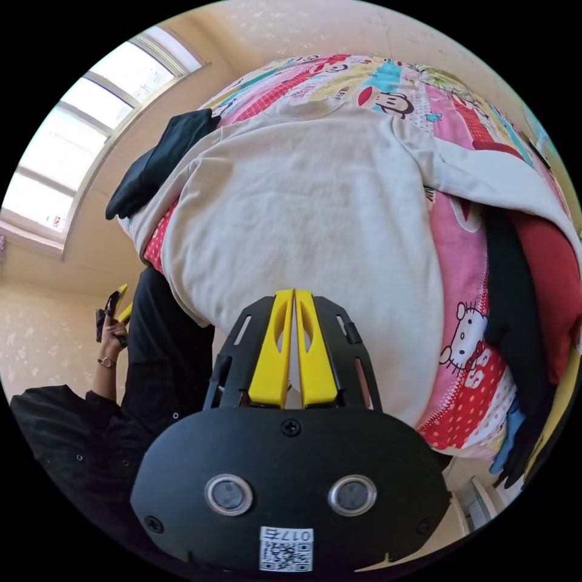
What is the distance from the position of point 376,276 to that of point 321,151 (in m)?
0.225

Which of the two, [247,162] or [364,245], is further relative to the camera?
[247,162]

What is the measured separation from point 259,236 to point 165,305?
294 millimetres

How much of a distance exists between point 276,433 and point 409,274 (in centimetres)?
20.1

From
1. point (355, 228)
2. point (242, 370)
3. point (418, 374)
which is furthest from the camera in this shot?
point (355, 228)

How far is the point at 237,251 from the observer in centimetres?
22.4

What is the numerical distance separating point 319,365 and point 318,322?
2.7 centimetres

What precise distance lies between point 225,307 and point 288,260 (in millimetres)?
106

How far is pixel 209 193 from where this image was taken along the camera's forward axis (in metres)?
0.255

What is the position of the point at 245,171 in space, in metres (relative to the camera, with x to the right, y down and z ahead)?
(-0.077, -0.213, 0.242)

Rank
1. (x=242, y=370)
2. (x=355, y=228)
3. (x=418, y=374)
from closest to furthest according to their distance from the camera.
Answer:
(x=242, y=370), (x=418, y=374), (x=355, y=228)

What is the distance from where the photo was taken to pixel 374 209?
0.189 meters

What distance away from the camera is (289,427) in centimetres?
4.6

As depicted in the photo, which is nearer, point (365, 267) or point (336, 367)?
point (336, 367)

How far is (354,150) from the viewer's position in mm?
208

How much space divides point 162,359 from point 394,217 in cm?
50.2

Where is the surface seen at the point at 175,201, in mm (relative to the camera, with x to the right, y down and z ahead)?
(-265, -217, 303)

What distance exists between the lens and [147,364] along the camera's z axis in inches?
11.11

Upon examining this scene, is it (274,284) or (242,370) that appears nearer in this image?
(242,370)

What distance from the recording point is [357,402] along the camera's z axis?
54mm

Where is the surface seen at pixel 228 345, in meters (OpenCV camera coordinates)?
(-0.030, 0.024, 0.078)

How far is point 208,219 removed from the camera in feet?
0.816

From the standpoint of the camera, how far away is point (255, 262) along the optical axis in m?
0.214
